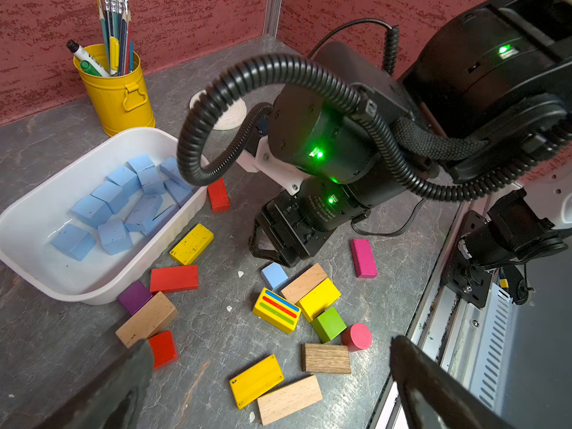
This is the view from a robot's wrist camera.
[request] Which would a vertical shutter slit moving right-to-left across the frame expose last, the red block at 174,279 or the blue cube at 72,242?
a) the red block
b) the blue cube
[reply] b
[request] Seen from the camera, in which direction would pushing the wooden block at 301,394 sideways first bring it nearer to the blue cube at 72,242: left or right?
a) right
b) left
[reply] b
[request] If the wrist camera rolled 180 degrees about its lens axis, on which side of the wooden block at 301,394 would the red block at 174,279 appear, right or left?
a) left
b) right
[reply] b
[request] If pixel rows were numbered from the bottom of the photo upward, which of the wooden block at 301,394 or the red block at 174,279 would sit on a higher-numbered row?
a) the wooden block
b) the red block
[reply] b
